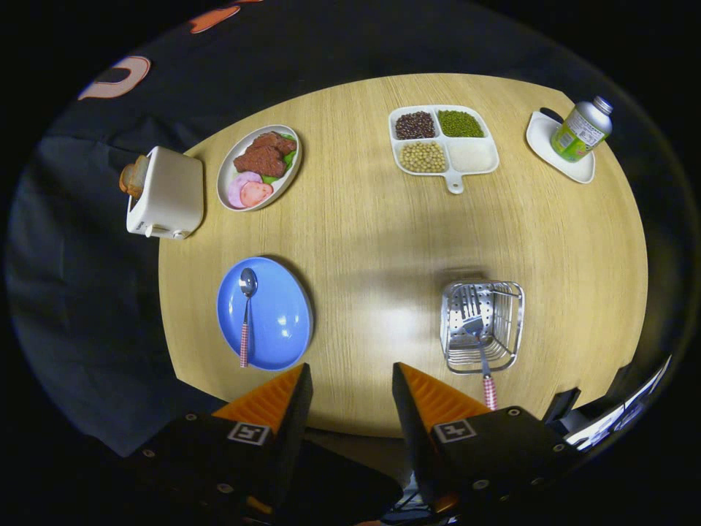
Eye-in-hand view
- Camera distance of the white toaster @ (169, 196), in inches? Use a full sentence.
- In this image, the depth of the white toaster @ (169, 196) is roughly 14.0 inches.
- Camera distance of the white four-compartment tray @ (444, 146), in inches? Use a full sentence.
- In this image, the depth of the white four-compartment tray @ (444, 146) is roughly 11.5 inches.
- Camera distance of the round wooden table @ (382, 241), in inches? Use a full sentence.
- In this image, the depth of the round wooden table @ (382, 241) is roughly 12.8 inches.
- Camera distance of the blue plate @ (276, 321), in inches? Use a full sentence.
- In this image, the depth of the blue plate @ (276, 321) is roughly 14.5 inches.
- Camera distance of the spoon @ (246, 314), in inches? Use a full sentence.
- In this image, the depth of the spoon @ (246, 314) is roughly 14.8 inches.
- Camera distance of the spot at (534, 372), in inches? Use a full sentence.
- In this image, the depth of the spot at (534, 372) is roughly 9.2 inches.
